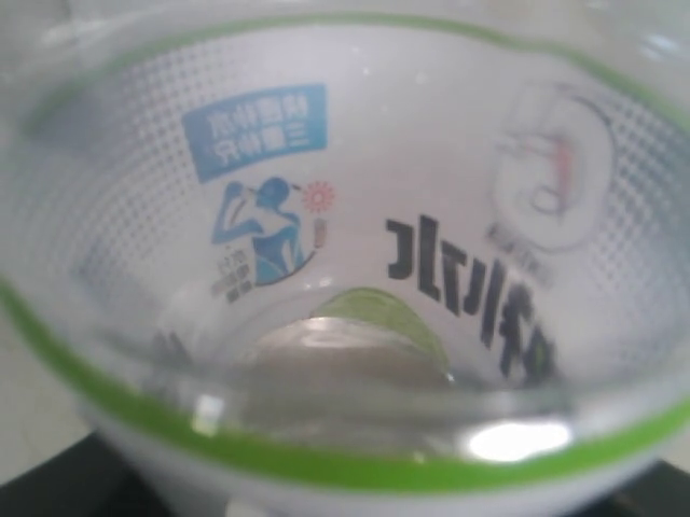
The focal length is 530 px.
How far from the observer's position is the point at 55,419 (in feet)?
0.52

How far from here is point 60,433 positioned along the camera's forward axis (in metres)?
0.16

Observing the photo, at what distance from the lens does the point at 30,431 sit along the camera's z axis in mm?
155

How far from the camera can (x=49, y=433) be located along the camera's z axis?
0.512 ft

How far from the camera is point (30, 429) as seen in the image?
0.15m

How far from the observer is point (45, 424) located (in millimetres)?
157
